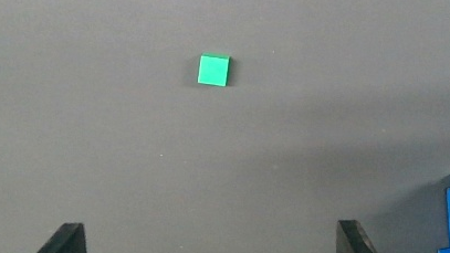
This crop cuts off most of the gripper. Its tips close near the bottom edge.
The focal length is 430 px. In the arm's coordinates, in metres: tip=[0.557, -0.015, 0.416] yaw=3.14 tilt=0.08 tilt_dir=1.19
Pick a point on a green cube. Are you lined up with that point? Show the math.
Green cube: at (212, 72)
Going straight down, the gripper lands at: (241, 83)
Offset right in the image ≈ -0.036 m
Offset up in the image ≈ 0.020 m
Image right, in the arm's axes = (cos(yaw), sin(yaw)) = (cos(3.14), sin(3.14)) = (-1.000, 0.002)
Image up, in the arm's axes = (-sin(yaw), cos(yaw)) = (-0.002, -1.000)
Move = offset right × image right + offset up × image up = -0.036 × (-1.000, 0.002) + 0.020 × (-0.002, -1.000) = (0.036, -0.020) m
Goal = tip + move = (0.557, -0.015) + (0.036, -0.020) = (0.593, -0.035) m
Distance to move = √(0.036² + (-0.020)²) = 0.041 m
Lined up (within 0.02 m)? 0.041 ≥ 0.02, so no
